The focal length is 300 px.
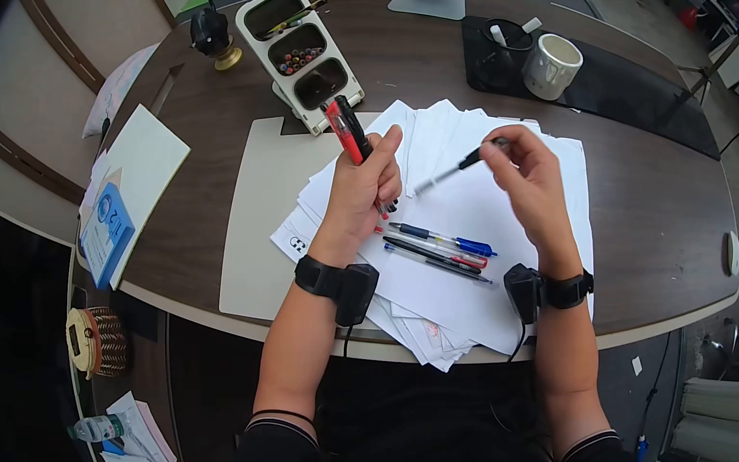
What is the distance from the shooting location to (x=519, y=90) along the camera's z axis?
43.1 cm

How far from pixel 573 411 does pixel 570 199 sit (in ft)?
0.98

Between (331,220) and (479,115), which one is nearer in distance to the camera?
(331,220)

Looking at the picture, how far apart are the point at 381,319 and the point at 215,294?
245mm

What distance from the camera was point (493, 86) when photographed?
0.43 meters

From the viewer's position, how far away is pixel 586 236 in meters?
0.34

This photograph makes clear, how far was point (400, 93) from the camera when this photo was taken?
44.8 cm

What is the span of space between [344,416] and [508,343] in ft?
1.00

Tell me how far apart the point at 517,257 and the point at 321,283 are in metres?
0.25

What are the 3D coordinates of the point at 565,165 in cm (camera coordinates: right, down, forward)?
(28.9, -9.7, 36.0)

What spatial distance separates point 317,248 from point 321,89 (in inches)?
10.81

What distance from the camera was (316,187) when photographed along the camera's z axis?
407 millimetres

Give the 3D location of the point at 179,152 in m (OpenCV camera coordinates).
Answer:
(-0.370, -0.144, 0.465)

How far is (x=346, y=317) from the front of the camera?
312mm

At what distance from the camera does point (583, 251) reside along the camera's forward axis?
341 millimetres

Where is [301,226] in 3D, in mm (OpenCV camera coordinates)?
(-94, -6, 400)

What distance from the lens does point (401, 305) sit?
13.76 inches

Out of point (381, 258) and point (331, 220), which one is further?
point (381, 258)

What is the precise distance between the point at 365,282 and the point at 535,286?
17.4 centimetres

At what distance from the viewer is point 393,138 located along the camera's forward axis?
0.28 meters

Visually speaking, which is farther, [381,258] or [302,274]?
[381,258]
